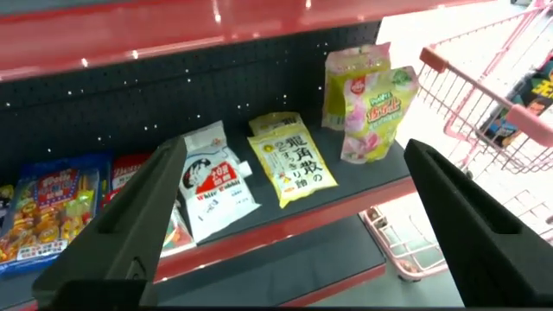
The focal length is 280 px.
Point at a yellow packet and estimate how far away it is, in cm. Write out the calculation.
Pixel: (285, 148)
Endpoints: (266, 174), (317, 149)
Apparent span = √((317 − 266)² + (174 − 149)²) = 57 px
True span ≈ 12.8 cm
Distance from the camera = focal length × true span / apparent span = 280 × 12.8 / 57 = 62.9 cm
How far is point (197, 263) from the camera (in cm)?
51.3
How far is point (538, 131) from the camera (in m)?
0.43
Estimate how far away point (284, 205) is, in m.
0.56
